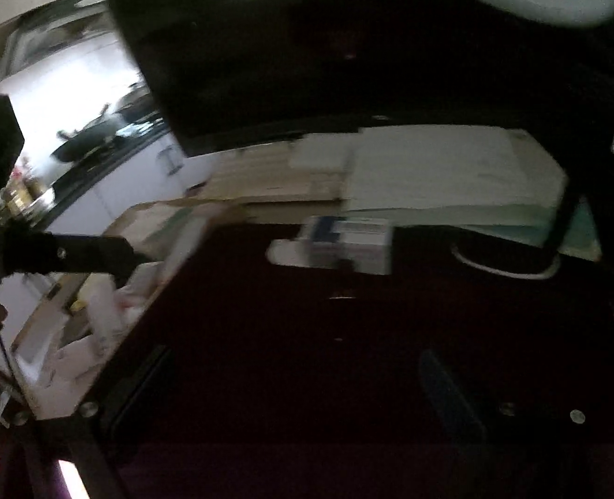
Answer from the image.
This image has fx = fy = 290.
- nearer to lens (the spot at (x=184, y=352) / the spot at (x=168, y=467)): spot at (x=168, y=467)
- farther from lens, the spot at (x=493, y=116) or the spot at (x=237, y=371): spot at (x=493, y=116)
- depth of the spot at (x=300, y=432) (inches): 5.8
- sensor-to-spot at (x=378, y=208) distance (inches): 9.9
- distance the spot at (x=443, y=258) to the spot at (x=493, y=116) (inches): 8.2
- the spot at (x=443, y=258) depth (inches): 9.0
